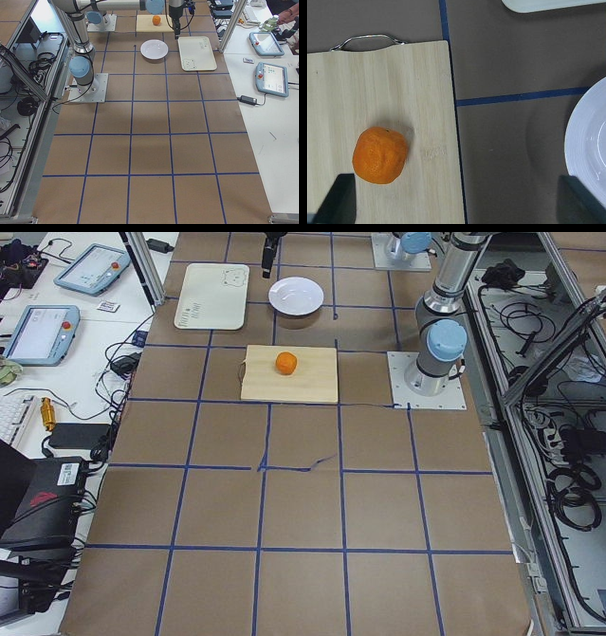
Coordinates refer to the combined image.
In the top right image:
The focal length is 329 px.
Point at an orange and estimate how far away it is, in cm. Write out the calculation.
Pixel: (379, 156)
Endpoints: (371, 183), (388, 130)
Size in pixels = sqrt((388 - 371)^2 + (183 - 130)^2) = 56 px
Physical size: about 7.3 cm
Distance = focal length * physical size / size in pixels = 329 * 7.3 / 56 = 42.9 cm
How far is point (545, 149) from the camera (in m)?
0.483
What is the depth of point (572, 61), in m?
0.478
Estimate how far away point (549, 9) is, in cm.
47.3
